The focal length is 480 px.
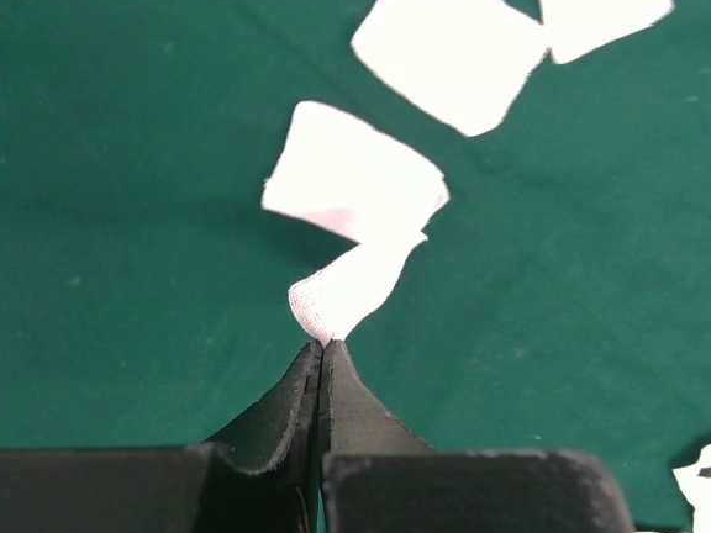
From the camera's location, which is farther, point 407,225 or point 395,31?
point 407,225

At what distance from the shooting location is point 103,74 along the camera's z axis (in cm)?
17.5

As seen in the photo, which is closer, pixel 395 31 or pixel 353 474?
pixel 353 474

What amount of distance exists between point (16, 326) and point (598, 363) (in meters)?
0.292

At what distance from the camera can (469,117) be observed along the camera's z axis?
0.201 m

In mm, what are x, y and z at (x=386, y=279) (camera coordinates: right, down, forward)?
(11, 5, 175)

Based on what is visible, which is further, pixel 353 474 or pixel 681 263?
pixel 681 263

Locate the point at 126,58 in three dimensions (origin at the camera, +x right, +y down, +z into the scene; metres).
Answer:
(-0.084, -0.076, 0.174)

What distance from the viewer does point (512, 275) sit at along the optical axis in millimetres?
239

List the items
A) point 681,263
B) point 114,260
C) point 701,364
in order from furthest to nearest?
point 701,364, point 681,263, point 114,260

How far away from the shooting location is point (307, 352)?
13.0 centimetres

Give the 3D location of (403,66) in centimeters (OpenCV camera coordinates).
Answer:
(1.9, -7.9, 18.9)

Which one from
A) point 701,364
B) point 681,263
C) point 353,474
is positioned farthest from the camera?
point 701,364

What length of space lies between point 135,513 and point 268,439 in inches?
1.83

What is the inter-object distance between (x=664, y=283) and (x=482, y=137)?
5.47 inches

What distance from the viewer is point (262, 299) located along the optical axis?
219mm

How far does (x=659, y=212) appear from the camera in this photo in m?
0.241

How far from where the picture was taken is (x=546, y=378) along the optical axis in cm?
26.8

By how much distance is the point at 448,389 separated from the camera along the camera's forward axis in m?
0.259

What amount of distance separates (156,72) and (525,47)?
144 mm

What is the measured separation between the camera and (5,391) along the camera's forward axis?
214 millimetres

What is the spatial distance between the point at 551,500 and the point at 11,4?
0.696ft

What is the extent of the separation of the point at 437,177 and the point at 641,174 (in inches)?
4.16
